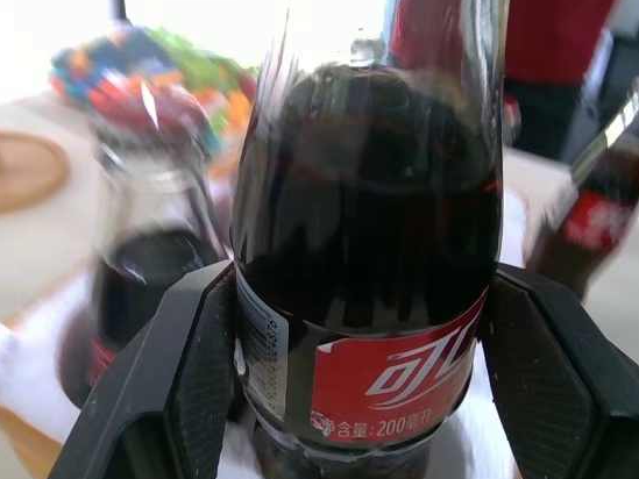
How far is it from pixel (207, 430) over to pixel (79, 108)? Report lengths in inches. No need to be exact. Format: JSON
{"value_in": 21}
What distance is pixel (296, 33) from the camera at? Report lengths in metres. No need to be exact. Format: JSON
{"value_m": 0.07}
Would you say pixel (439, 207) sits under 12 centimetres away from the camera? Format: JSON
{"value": true}
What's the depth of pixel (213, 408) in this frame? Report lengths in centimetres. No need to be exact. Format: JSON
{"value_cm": 7}
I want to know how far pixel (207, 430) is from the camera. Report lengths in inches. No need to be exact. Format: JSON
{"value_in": 3}
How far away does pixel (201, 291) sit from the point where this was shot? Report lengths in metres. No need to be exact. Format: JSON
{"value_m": 0.08}
